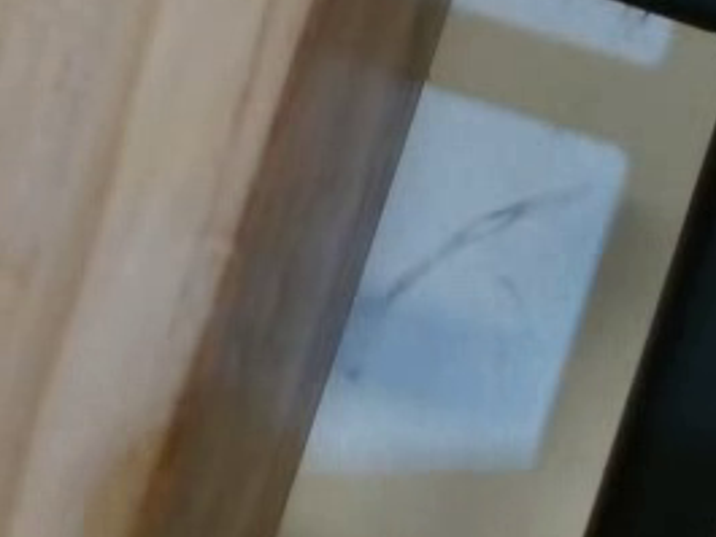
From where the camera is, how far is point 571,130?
26.3 centimetres

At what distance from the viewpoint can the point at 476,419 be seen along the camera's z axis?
25.9 cm

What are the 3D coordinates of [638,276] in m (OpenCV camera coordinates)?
(0.045, 0.001, 0.260)

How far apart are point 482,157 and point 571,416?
4.4 centimetres

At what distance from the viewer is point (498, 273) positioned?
26.2cm

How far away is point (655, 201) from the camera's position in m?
0.261

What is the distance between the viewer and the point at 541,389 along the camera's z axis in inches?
10.20

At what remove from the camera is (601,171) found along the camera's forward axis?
262 millimetres

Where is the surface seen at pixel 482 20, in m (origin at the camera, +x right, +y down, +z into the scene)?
(0.020, -0.040, 0.267)

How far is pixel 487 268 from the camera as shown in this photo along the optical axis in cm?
26.2

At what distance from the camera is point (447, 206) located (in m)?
0.264

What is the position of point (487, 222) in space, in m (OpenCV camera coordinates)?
(0.021, -0.007, 0.263)

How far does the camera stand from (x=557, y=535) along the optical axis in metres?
0.256

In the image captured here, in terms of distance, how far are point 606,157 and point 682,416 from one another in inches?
4.35
